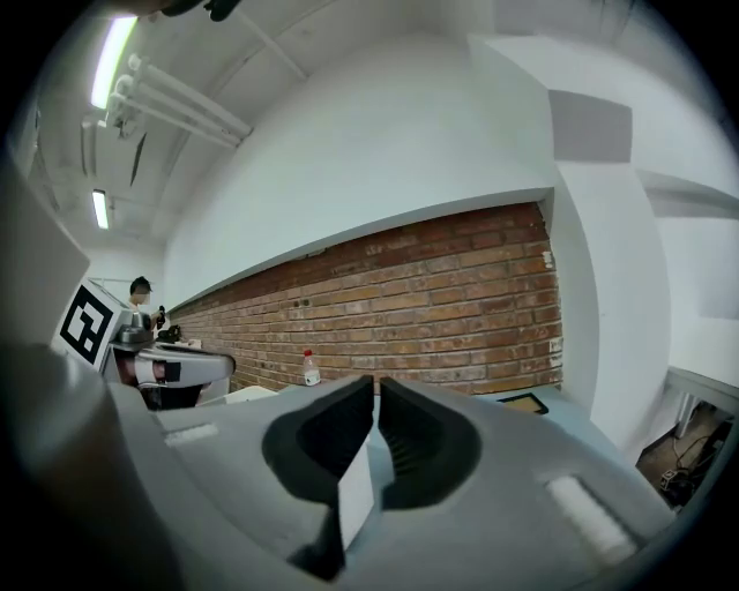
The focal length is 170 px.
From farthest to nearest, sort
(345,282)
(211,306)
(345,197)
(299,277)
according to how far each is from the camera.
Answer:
(211,306), (299,277), (345,282), (345,197)

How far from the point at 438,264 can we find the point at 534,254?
1.174 ft

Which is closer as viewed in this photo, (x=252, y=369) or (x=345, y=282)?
(x=345, y=282)

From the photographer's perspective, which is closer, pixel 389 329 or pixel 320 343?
pixel 389 329

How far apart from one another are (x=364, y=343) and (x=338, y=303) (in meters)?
0.211

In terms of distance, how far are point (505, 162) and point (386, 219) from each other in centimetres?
44.9

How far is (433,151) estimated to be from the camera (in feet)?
1.608

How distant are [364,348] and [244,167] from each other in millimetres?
1547

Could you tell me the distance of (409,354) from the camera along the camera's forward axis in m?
0.644

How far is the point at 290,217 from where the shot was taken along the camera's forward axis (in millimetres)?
726

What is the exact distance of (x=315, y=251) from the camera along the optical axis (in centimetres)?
82.9

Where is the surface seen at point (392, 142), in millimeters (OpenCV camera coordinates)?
(73, -574, 547)

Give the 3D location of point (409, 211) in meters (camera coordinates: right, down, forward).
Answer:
(0.117, -0.258, 0.525)

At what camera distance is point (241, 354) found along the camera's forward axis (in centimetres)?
108.9

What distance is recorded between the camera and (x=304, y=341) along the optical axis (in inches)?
33.24

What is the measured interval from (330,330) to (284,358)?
0.387m

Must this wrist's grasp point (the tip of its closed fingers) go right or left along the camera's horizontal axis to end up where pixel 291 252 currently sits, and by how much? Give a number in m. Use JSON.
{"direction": "left", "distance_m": 0.360}

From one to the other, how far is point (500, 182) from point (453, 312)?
45.7 cm

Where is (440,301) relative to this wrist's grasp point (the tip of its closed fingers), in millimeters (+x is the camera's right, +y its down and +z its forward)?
(252, -18, 503)

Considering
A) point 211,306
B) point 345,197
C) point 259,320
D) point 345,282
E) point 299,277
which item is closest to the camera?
point 345,197

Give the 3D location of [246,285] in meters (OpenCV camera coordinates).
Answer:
(-0.883, -0.045, 1.066)

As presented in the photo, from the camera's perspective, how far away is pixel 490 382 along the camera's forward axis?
52.5 cm

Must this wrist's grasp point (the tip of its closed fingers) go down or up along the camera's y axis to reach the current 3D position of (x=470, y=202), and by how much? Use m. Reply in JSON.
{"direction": "up", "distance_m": 0.338}

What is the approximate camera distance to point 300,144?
0.741 meters

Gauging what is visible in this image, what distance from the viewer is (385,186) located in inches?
21.85

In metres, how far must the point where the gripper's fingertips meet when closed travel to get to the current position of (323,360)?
0.778
